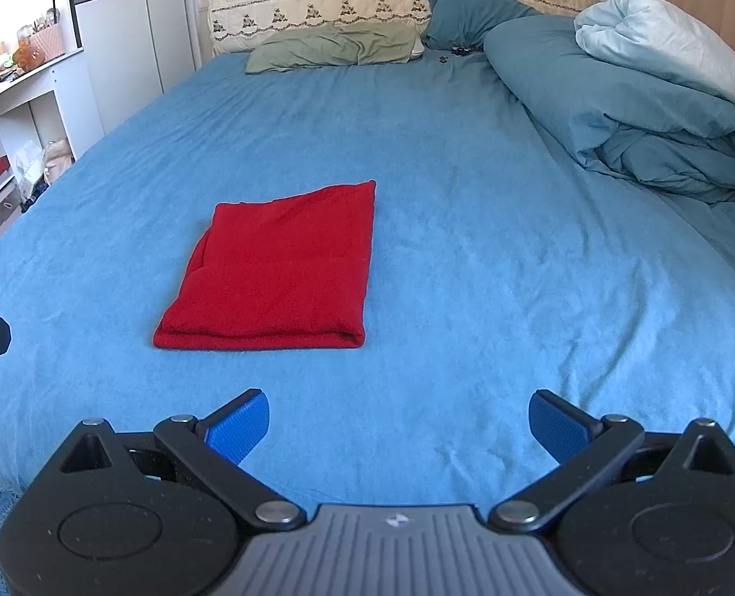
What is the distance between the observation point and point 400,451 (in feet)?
1.09

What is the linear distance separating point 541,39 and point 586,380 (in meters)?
0.98

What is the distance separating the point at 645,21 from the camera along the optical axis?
528 mm

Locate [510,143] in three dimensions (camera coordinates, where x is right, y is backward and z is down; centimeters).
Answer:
(28.7, -75.3, -31.7)

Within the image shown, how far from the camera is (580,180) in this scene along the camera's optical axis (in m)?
0.63

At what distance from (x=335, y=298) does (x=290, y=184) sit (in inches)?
12.47

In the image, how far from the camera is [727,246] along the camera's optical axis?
49.7 cm

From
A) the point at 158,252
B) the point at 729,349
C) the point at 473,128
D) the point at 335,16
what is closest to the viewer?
the point at 729,349

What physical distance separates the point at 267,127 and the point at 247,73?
0.69 metres

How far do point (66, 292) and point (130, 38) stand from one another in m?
1.28

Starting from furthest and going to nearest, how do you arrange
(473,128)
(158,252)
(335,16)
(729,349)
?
1. (335,16)
2. (473,128)
3. (158,252)
4. (729,349)

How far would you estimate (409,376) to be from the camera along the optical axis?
0.39 metres

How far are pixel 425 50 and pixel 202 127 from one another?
37.33 inches

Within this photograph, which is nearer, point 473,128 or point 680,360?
point 680,360

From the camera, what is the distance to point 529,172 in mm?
661

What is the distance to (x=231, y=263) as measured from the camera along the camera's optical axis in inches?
19.94

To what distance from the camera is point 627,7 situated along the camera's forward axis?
55.7 centimetres

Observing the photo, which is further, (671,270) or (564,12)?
(564,12)

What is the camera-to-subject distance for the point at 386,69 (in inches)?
48.87

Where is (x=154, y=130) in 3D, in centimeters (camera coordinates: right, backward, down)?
(-62.6, -100.1, -48.5)

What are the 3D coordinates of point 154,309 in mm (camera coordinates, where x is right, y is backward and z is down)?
(-278, -481, 13)

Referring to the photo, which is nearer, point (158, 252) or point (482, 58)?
point (158, 252)

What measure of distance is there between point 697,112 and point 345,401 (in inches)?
31.76
